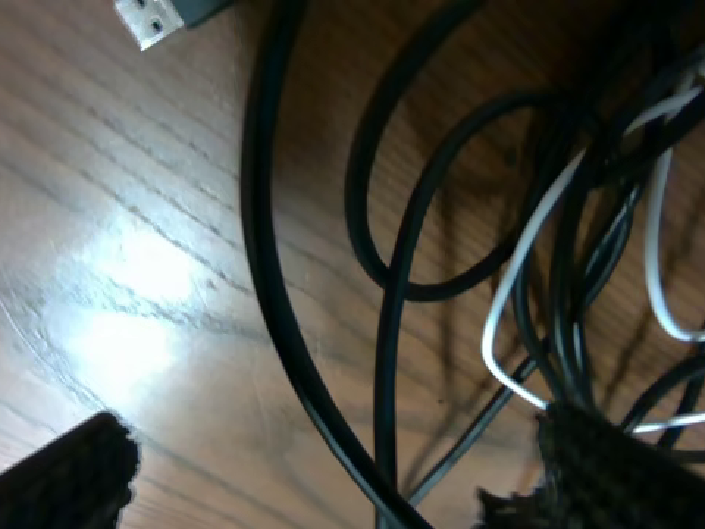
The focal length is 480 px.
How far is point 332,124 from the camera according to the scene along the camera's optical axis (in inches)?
5.15

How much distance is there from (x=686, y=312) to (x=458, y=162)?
4.00 inches

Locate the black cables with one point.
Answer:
(276, 279)

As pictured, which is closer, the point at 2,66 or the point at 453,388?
the point at 2,66

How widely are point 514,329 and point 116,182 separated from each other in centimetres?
13.5

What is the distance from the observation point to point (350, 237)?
0.135m

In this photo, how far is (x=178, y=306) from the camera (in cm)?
14.9

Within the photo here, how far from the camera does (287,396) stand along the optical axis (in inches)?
6.62

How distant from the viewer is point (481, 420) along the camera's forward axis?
179 mm

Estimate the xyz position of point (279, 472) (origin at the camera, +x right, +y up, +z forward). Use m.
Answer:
(-0.028, -0.081, 0.183)

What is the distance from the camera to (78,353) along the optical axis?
0.153 meters

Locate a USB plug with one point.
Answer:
(159, 18)

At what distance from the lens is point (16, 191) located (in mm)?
129

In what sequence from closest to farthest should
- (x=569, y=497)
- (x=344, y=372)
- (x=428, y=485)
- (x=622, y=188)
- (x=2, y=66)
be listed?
(x=569, y=497), (x=2, y=66), (x=622, y=188), (x=344, y=372), (x=428, y=485)

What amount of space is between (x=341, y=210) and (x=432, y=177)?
0.029 m

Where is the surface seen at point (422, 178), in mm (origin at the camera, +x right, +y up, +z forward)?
(19, 23, 131)

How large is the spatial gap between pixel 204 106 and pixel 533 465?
11.4cm

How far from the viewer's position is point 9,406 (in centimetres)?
15.8

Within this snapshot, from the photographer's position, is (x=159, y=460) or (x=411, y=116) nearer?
(x=411, y=116)
